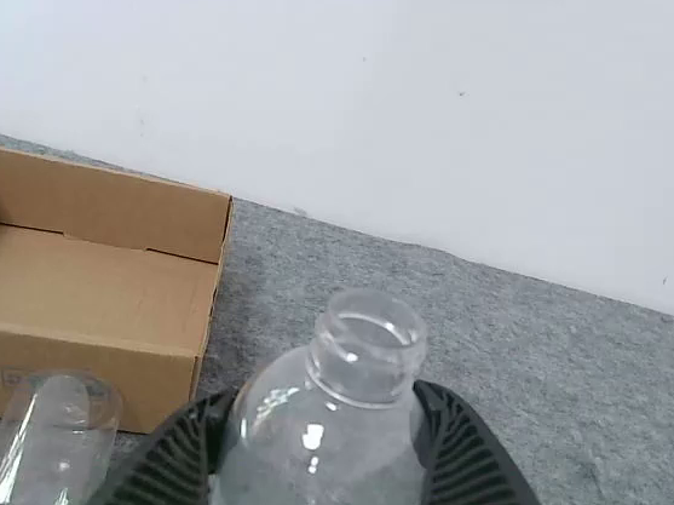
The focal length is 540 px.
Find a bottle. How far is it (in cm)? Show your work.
Position in the image: (318, 485)
Opposite edges: (227, 431), (417, 434)
Apparent size = √((417 − 227)² + (434 − 431)²) = 190 px
Physical size ≈ 4.0 cm
Depth = focal length × physical size ÷ apparent size = 540 × 4.0 ÷ 190 = 11.4 cm
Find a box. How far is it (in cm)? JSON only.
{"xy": [82, 267], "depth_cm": 38.2}
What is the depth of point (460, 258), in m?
0.56
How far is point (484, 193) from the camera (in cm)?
52.3
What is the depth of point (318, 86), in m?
0.47
